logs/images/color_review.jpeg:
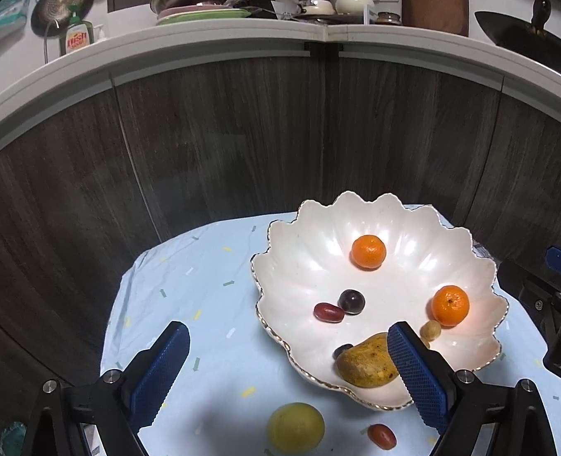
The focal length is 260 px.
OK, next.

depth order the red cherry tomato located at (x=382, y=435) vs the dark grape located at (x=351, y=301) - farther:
dark grape
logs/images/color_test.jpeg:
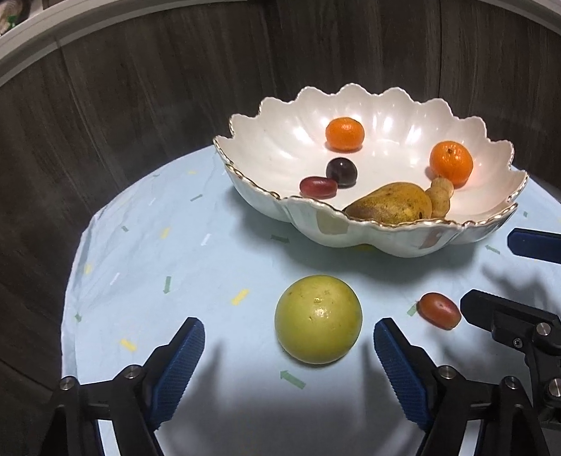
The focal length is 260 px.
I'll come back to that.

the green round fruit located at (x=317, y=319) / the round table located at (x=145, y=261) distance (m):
0.17
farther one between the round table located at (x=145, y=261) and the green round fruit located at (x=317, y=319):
round table
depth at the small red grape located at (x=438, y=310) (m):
0.13
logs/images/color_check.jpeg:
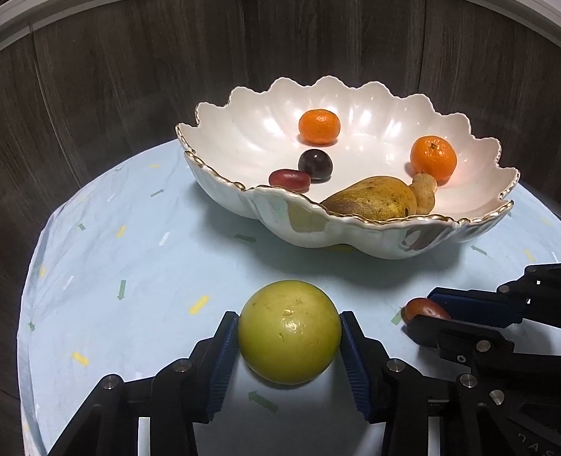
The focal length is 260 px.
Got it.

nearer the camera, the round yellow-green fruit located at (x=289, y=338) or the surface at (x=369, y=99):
round yellow-green fruit located at (x=289, y=338)
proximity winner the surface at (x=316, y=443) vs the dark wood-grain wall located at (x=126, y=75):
surface at (x=316, y=443)
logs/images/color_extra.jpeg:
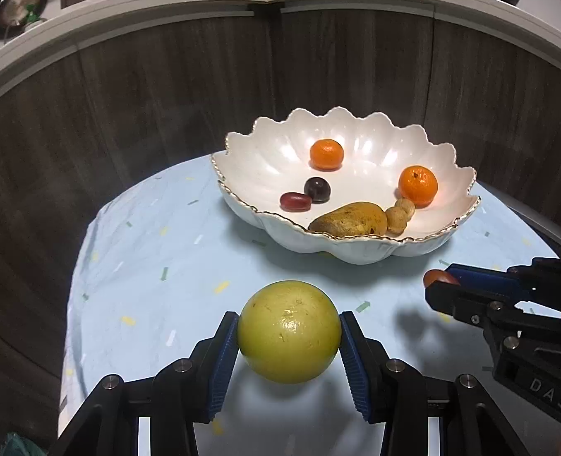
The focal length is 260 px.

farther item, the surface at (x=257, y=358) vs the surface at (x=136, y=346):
surface at (x=136, y=346)
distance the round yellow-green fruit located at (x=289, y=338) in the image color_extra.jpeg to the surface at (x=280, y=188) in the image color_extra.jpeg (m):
0.24
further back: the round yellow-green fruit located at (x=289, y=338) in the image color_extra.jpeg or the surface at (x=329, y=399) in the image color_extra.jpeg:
surface at (x=329, y=399) in the image color_extra.jpeg
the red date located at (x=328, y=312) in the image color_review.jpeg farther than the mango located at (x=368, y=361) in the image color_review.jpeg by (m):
0.07
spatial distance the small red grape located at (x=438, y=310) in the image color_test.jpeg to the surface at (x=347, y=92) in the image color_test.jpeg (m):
0.29
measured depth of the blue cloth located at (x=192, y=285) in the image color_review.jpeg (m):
0.31
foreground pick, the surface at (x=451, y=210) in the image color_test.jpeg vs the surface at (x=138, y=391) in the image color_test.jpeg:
surface at (x=138, y=391) in the image color_test.jpeg
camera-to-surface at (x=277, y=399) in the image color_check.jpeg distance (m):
0.10
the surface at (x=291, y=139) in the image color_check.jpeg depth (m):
0.27
